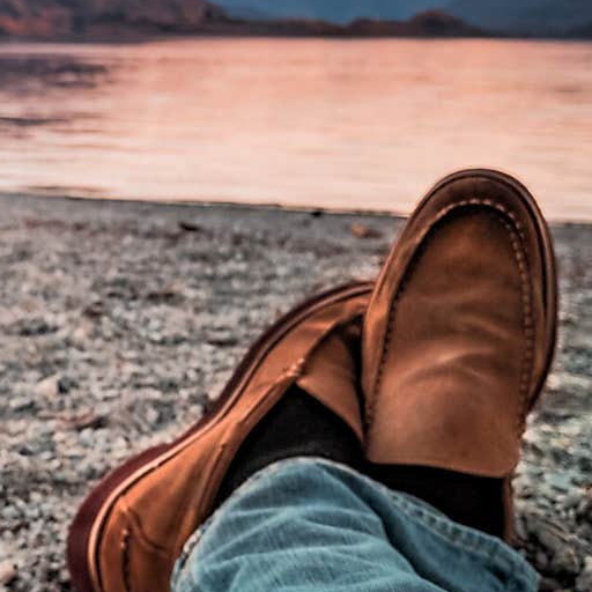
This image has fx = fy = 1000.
### Estimate depth: the black sock @ <293, 439>. (Unit: mm)
Around 509 millimetres

### Estimate depth: the shoe sole @ <170, 449>. (Unit: mm)
Around 534 millimetres

### Estimate depth: the brown leather loafer @ <461, 332>. (Unit: mm)
Around 597 millimetres

### Estimate depth: the point at <512, 356>. (Unit: mm)
Around 588 millimetres

### Estimate depth: the point at <421, 334>. (Unit: mm)
Around 599 millimetres

### Estimate depth: the point at <524, 369>. (Unit: mm)
Around 584 millimetres

### Compute the depth of the point at <431, 291> in camera coordinates. (Unit: mm)
Around 621 millimetres

